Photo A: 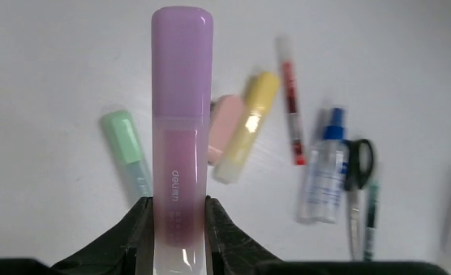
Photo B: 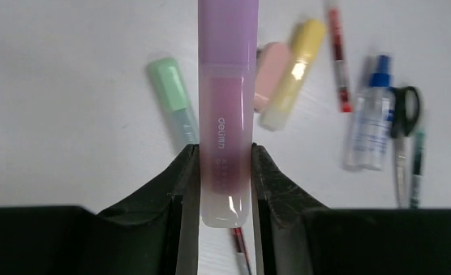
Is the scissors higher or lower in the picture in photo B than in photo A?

Higher.

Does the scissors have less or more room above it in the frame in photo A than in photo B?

More.

